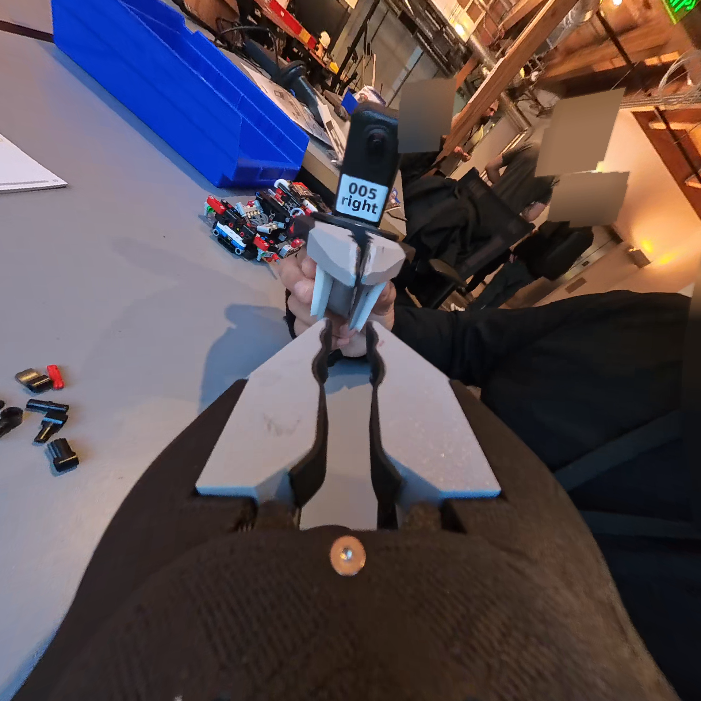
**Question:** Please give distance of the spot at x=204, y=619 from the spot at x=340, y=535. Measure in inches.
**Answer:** The distance is about 0.9 inches.

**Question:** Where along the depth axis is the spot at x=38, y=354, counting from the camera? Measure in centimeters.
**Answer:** Roughly 17.2 centimeters from the viewpoint.

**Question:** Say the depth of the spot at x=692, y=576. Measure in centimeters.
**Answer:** Approximately 18.3 centimeters.

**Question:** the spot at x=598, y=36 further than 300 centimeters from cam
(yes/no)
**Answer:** yes

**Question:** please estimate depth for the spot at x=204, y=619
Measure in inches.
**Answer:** Close to 1.7 inches.

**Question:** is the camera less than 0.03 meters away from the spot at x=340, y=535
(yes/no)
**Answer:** no

